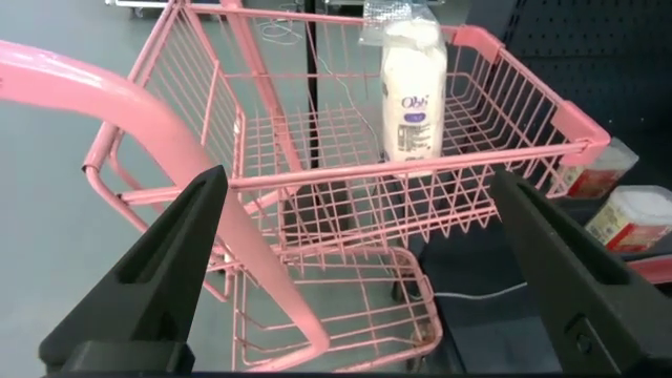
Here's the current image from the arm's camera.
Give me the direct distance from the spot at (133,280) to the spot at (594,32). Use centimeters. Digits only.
72.9
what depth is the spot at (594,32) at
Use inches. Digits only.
21.9
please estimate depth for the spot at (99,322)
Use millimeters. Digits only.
69
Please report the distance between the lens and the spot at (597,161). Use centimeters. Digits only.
53.0
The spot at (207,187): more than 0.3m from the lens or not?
No
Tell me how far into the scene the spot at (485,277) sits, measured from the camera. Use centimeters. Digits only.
90.8
